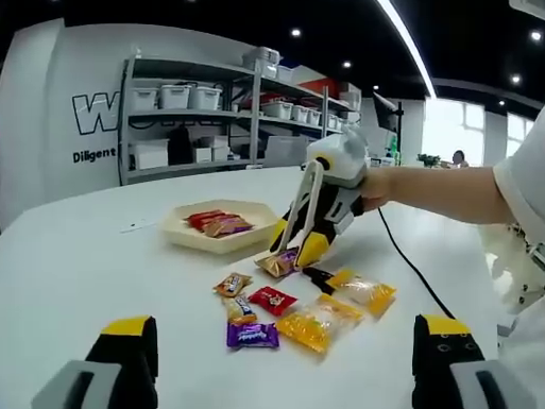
what depth is point (108,120) at
a. 0.62 m b. 1.07 m c. 1.85 m
c
is the camera less than 1 m away from point (305,125)
a. No b. Yes
a
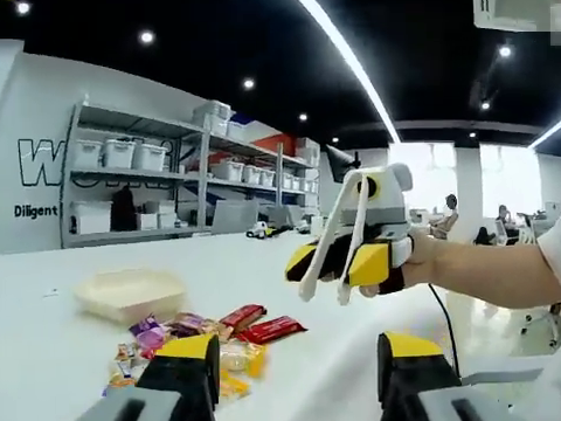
what depth is point (298,302) at
a. 0.39 m b. 0.23 m
a
is the camera less than 0.51 m away from point (258,345)
a. No b. Yes
b
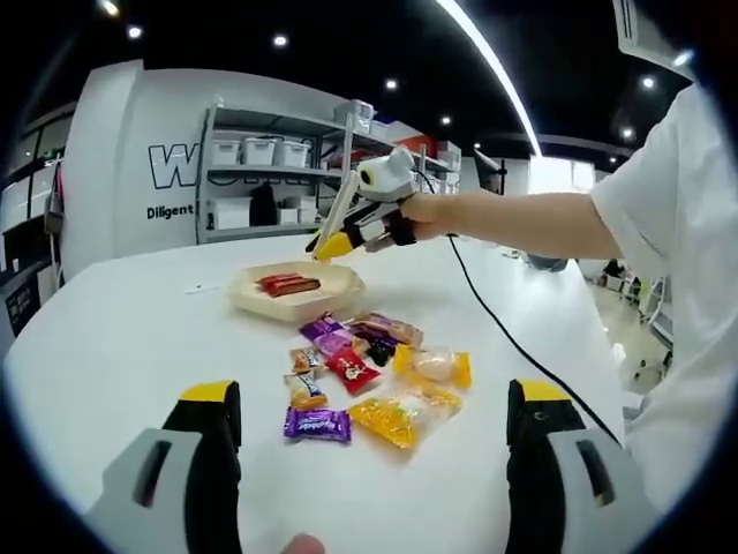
what depth is point (319,267) at
a. 0.27 m b. 0.43 m
b
is the camera less than 0.1 m away from point (495,346)
a. No b. Yes
a
